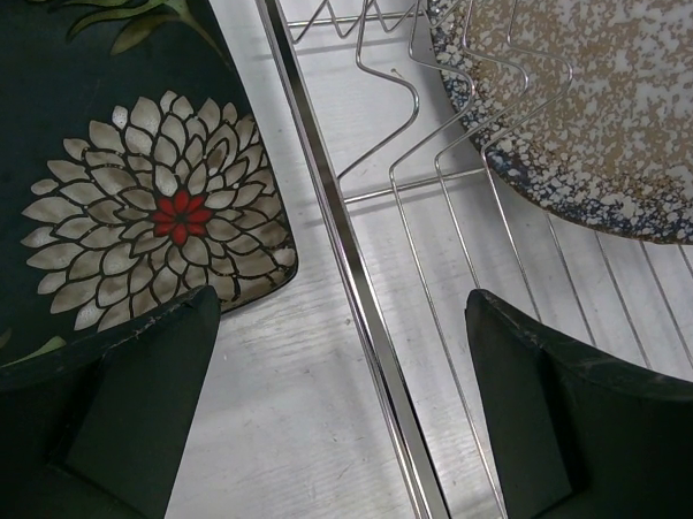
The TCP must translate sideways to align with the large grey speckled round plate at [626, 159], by 13 cm right.
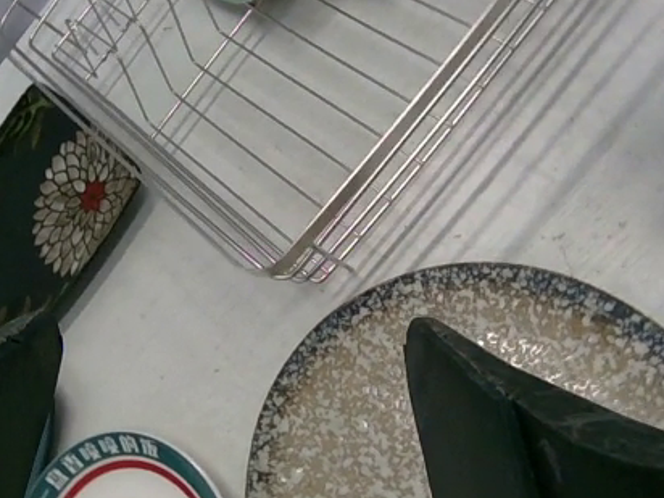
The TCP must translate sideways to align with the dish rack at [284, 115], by 3 cm right.
